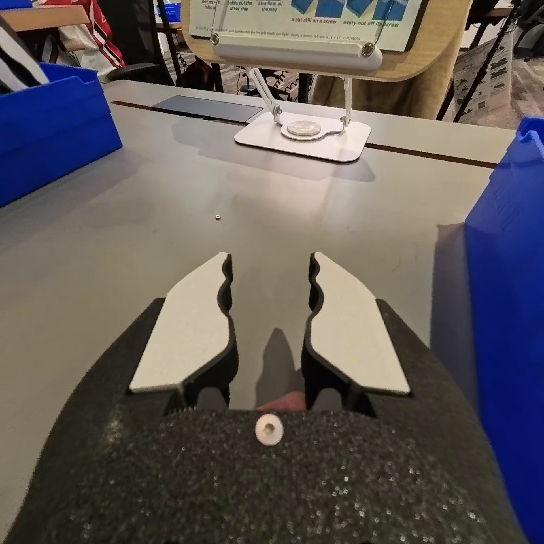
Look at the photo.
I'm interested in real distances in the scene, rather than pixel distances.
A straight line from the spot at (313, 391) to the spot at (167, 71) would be 157.5 cm long.
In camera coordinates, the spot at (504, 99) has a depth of 155.8 cm.
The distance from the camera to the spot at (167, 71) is 114.9 cm.
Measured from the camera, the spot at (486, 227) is 20.7 cm away.
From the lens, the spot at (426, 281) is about 21.5 cm away.
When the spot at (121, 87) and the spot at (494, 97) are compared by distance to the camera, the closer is the spot at (121, 87).
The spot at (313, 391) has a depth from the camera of 15.9 cm.
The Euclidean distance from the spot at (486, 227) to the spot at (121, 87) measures 89.5 cm.
